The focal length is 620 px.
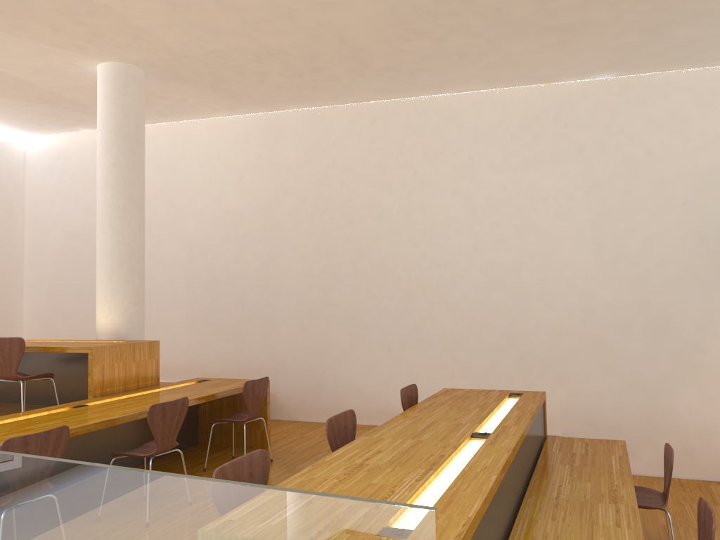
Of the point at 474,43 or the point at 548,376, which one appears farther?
the point at 548,376

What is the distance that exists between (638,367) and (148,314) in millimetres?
5473

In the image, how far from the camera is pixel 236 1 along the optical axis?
184 inches

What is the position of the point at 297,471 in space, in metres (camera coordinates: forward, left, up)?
(4.76, 0.48, -1.54)

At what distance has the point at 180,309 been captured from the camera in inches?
293

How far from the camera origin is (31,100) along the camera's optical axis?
6865 millimetres

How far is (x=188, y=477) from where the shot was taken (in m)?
1.83

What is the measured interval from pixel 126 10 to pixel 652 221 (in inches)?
190

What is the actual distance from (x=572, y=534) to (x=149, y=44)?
4989 mm

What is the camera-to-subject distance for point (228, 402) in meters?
5.66

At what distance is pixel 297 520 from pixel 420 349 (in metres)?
4.78

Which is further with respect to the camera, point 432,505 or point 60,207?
point 60,207

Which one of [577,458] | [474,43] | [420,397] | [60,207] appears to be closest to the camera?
[577,458]

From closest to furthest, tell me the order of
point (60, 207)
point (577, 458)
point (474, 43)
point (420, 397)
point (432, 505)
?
point (432, 505)
point (577, 458)
point (474, 43)
point (420, 397)
point (60, 207)

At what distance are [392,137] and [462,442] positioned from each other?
4.26 meters

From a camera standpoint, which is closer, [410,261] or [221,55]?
[221,55]

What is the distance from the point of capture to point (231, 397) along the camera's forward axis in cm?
565

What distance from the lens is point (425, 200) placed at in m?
6.42

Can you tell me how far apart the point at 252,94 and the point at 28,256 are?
411 centimetres

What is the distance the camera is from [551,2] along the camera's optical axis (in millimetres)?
4536

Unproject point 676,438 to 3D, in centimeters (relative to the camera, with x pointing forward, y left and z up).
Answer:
(551, -280, -149)

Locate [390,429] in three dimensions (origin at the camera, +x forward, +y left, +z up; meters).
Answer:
(3.30, -0.16, -0.84)

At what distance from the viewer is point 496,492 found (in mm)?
2427
